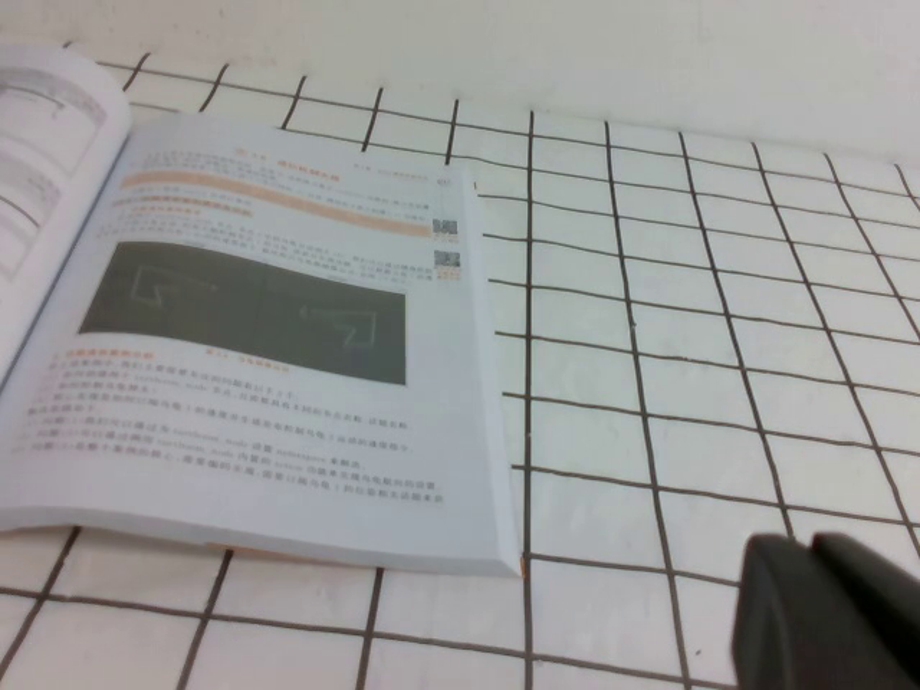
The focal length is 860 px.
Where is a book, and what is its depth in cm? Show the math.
Location: (259, 361)
Opposite edges: (38, 317), (491, 362)
Size in the image = √((491 - 38)² + (362 - 317)²) = 455 px
Physical size ≈ 17.7 cm
Depth = focal length · physical size / size in the image = 860 · 17.7 / 455 = 33.5 cm
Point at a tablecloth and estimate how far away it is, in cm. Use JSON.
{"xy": [690, 361], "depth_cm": 39.1}
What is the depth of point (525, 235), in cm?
45.2
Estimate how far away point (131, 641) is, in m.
0.252
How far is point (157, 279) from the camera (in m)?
0.355
